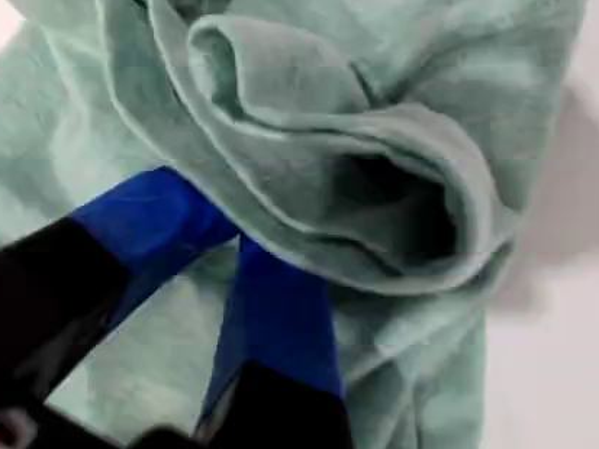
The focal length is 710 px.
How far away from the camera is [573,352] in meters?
0.198

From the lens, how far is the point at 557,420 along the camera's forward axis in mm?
198

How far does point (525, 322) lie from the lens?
203mm

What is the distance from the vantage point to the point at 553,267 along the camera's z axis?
0.202m

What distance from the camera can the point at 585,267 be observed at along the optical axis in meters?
0.199
